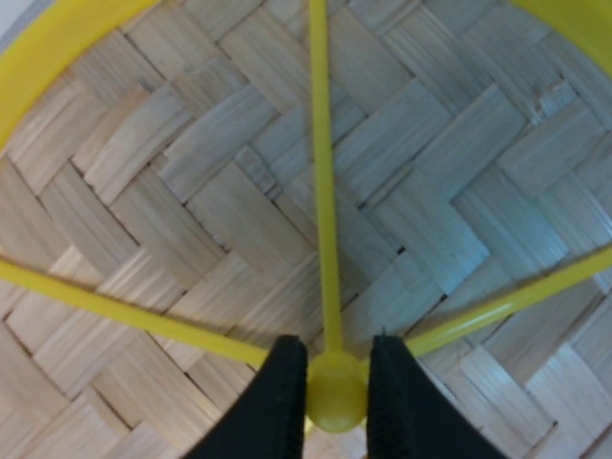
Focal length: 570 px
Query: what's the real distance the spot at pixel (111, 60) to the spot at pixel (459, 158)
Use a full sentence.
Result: Taking depth into account, the spot at pixel (111, 60) and the spot at pixel (459, 158) are 8.9 centimetres apart.
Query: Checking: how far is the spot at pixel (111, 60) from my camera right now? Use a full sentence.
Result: The spot at pixel (111, 60) has a depth from the camera of 14.5 centimetres.
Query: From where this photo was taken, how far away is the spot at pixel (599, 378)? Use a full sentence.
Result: Looking through the camera, the spot at pixel (599, 378) is about 14.2 centimetres away.
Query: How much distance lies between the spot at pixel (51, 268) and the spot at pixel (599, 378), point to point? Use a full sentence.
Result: The distance of the spot at pixel (51, 268) from the spot at pixel (599, 378) is about 13.9 centimetres.
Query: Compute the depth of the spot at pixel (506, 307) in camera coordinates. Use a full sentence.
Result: The spot at pixel (506, 307) is at a depth of 14.0 centimetres.
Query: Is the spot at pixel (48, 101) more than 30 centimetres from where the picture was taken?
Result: No
